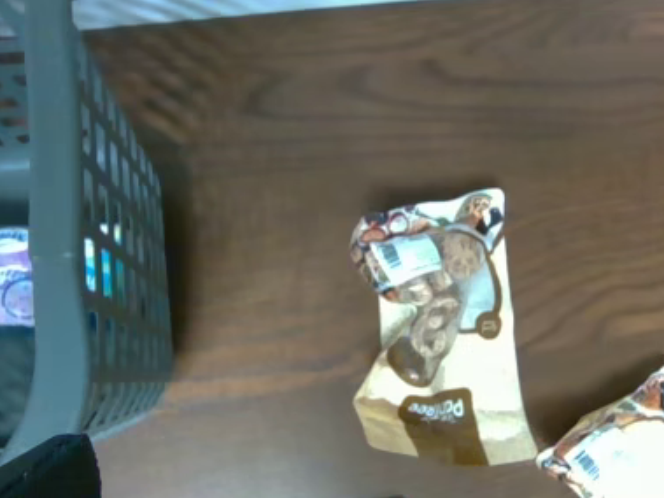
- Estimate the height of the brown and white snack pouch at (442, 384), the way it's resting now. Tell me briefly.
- The brown and white snack pouch at (442, 384) rises 0.053 meters from the table.
